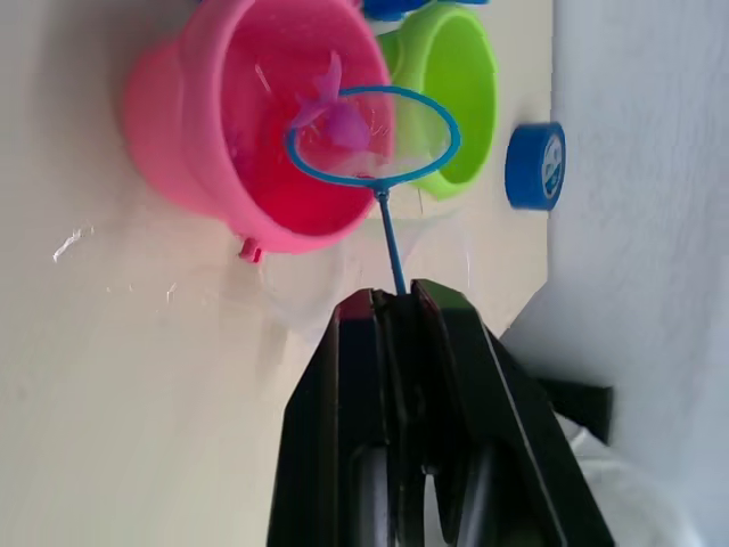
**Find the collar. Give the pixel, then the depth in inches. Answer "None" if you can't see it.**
None

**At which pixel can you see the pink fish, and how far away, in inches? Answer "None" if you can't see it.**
(x=337, y=119), 8 inches

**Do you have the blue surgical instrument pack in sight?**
No.

